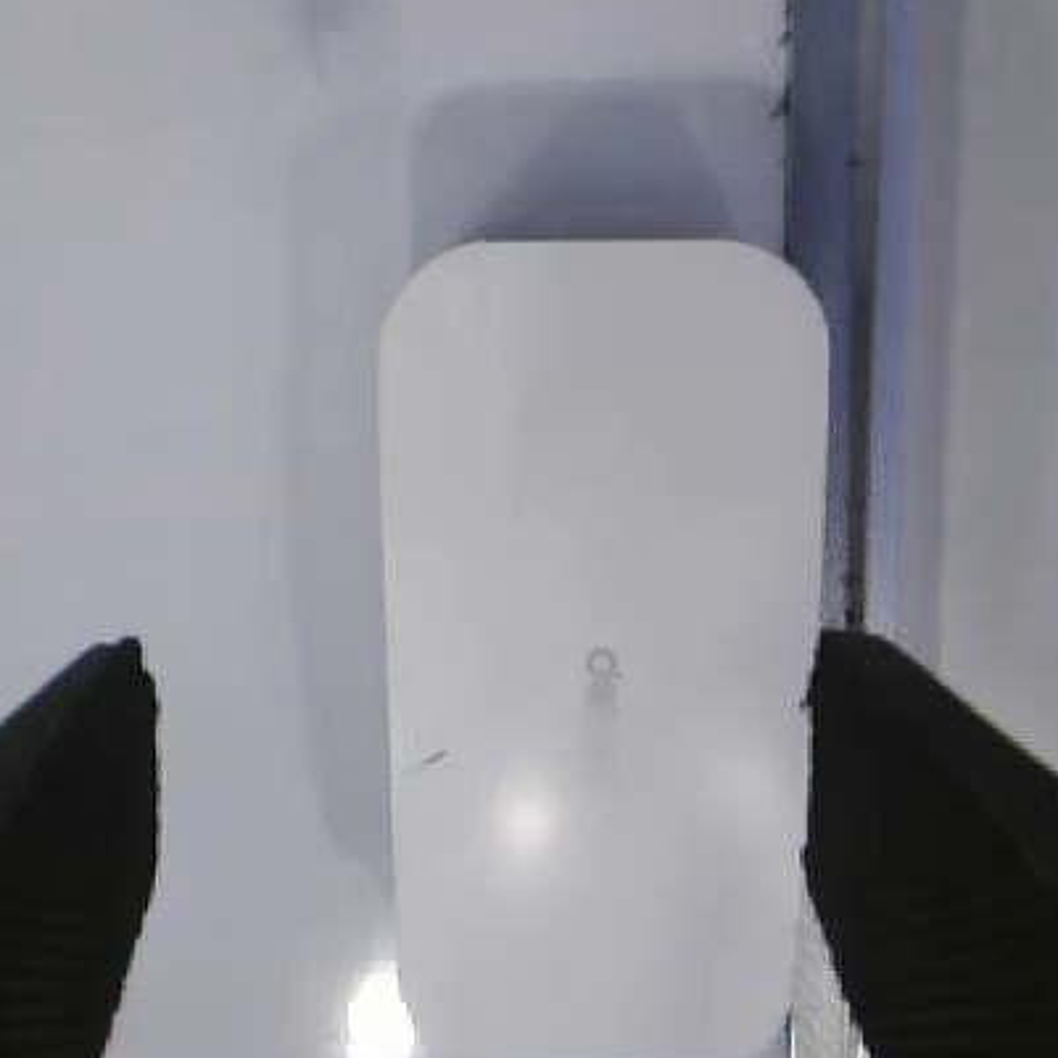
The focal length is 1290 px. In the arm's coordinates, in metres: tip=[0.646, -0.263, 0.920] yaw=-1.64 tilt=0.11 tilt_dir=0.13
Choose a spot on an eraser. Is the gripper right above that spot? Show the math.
Eraser: at (605, 658)
Going straight down, the gripper lands at: (480, 490)
Error right in the picture: about 0.018 m
Error up in the picture: about -0.025 m
Picture right, in the arm's axes = (cos(yaw), sin(yaw)) = (cos(-1.64), sin(-1.64)) = (-0.069, -0.998)
Picture up, in the arm's axes = (-sin(yaw), cos(yaw)) = (0.998, -0.069)
Move = error right * picture right + error up * picture up = 0.018 * (-0.069, -0.998) + (-0.025) * (0.998, -0.069) = (-0.026, -0.016) m
Goal = tip + move = (0.646, -0.263) + (-0.026, -0.016) = (0.620, -0.279) m
Length of the move = sqrt((-0.026)^2 + (-0.016)^2) = 0.031 m
Lined up (within 0.02 m)? 0.031 >= 0.02, so no
